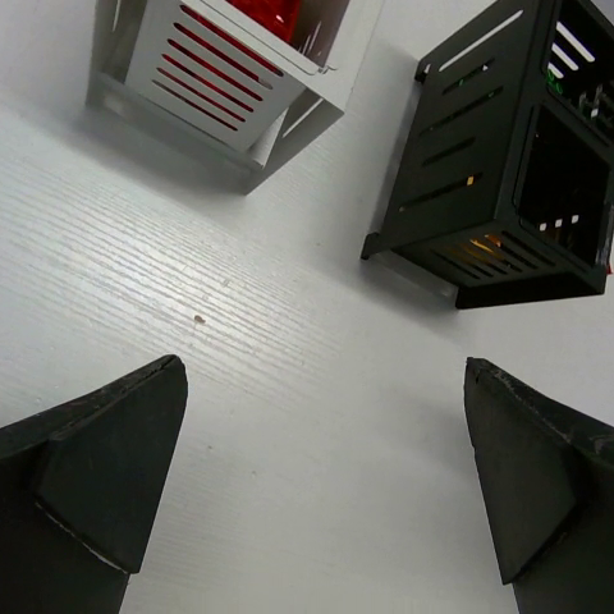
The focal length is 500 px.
To set a sponge in the same half of the image as the part of the white container near [201, 70], should the robot put it in the left or right half?
a) right
b) left
Answer: b
Which of the image's two halves, right or left, should you print if you want the black container near [502, 207] out of the print?
a) right
b) left
Answer: b
With x growing to the right, is centre_x minus the white container near [201, 70]'s x less than zero?
a) no
b) yes
Answer: a
Gust hitting the black container near [502, 207] on its outward-facing side: would it move left or right in the photo?
a) right
b) left
Answer: b
